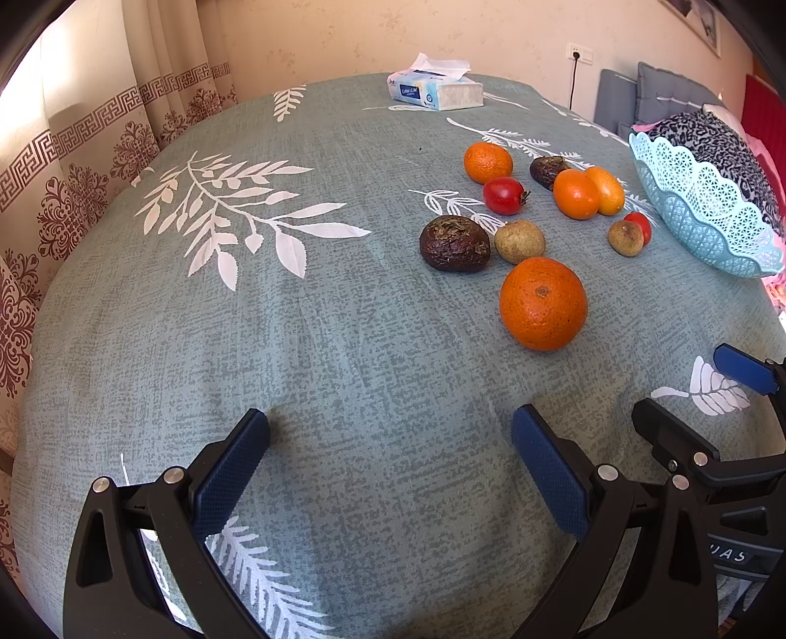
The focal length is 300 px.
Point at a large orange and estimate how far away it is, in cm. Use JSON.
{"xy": [541, 296], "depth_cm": 10.6}
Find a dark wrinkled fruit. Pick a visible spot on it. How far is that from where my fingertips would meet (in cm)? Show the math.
Where the fingertips would meet: at (389, 404), depth ≈ 13.1 cm
Dark wrinkled fruit: at (454, 243), depth ≈ 14.4 cm
Ahead = object depth - fingertip depth = 14.4 - 13.1 = 1.3 cm
Right of the fingertips ≈ 3.2 cm
Down from the fingertips ≈ -7.5 cm
Straight-line distance = √(ahead² + right² + down²) = √(1.3² + 3.2² + (-7.5)²) = 8.3 cm
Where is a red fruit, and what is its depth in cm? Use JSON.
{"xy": [503, 193], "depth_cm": 17.5}
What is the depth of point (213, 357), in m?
0.129
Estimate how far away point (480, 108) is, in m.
0.345
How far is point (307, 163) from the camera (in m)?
0.253
